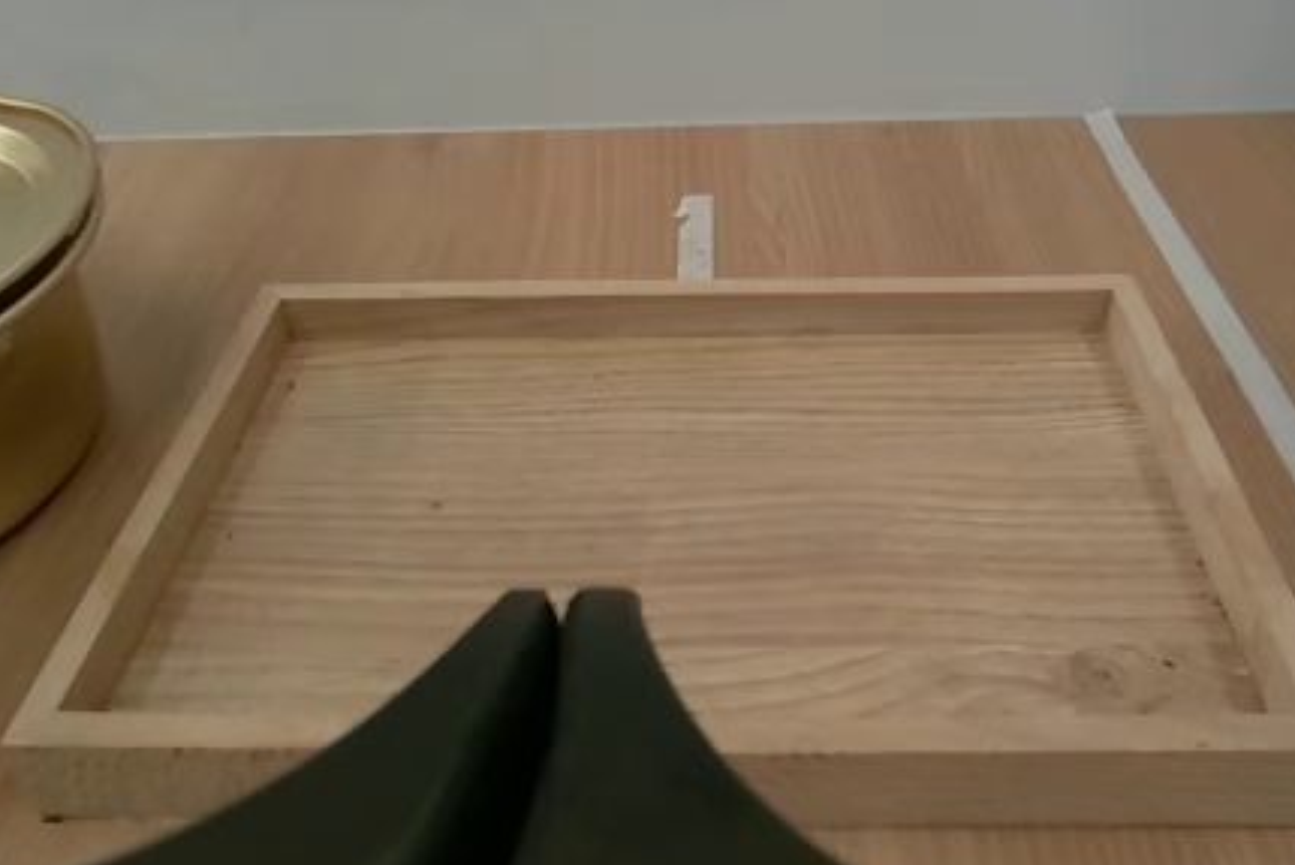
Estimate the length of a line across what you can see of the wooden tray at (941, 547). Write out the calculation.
True span ≈ 25.9 cm
Opposite edges: (112, 551), (1266, 551)
Span in the image = 1266 − 112 = 1154 px
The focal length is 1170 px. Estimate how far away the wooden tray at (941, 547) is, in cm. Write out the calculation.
Distance = focal length × true span / span in the image = 1170 × 25.9 / 1154 = 26.3 cm
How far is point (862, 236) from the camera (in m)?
0.408
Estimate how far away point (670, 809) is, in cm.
7.2
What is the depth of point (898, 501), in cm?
29.1
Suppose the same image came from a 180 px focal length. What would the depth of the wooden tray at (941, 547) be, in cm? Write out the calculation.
Distance = focal length × true span / span in the image = 180 × 25.9 / 1154 = 4.0 cm
